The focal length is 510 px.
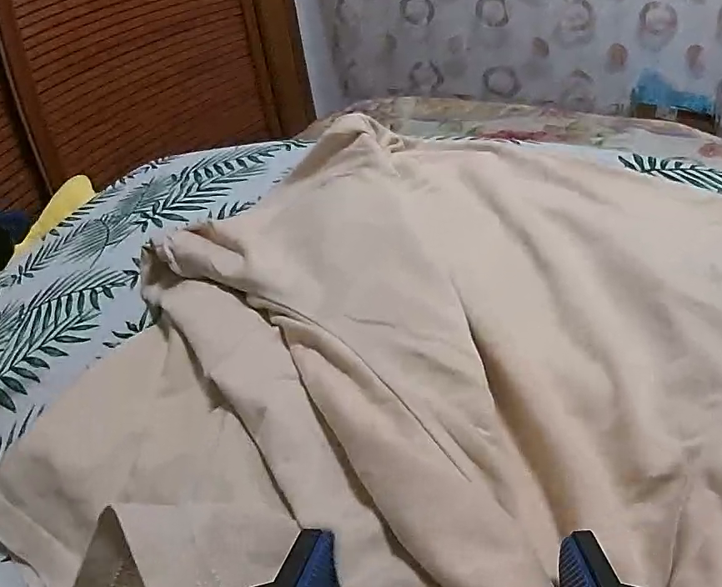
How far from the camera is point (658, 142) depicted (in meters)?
1.201

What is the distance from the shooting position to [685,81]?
1.602 meters

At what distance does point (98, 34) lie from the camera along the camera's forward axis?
864 millimetres

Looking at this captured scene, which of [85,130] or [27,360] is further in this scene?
[85,130]

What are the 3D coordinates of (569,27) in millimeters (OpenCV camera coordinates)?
(729, -1077, 1722)

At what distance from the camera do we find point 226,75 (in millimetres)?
1220

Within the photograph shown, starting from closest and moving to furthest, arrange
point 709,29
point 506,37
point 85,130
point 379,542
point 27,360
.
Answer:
point 379,542 < point 27,360 < point 85,130 < point 709,29 < point 506,37

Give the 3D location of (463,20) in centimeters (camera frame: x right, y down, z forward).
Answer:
(35.9, -113.6, 189.8)

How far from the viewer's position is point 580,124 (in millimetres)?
1348

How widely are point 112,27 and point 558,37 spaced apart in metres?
1.576

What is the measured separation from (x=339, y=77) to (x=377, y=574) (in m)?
2.458

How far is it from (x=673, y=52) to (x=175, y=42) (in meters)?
1.662

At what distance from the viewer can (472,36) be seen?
75.66 inches

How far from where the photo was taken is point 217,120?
1.221 meters

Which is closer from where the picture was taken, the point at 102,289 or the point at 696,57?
the point at 102,289

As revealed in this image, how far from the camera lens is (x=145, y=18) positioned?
95.7 centimetres

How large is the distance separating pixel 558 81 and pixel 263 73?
1.181 metres

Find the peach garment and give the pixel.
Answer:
(493, 343)
